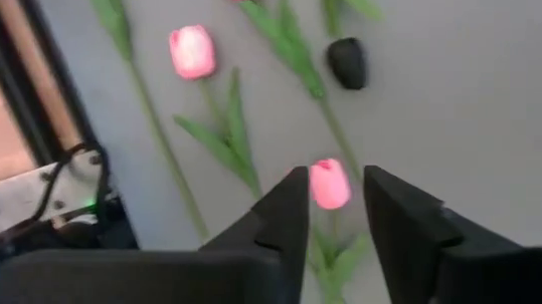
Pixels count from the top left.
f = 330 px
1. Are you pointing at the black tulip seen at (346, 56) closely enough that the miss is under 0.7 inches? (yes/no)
No
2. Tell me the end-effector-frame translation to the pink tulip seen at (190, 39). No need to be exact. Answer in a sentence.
Along the gripper's own axes, the pink tulip seen at (190, 39) is offset from the fingertips by 4 inches to the left, 1 inch up and 8 inches forward.
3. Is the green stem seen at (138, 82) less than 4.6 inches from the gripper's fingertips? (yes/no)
No
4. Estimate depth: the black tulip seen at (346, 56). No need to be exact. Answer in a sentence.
The distance between the lens and the black tulip seen at (346, 56) is 11 inches.
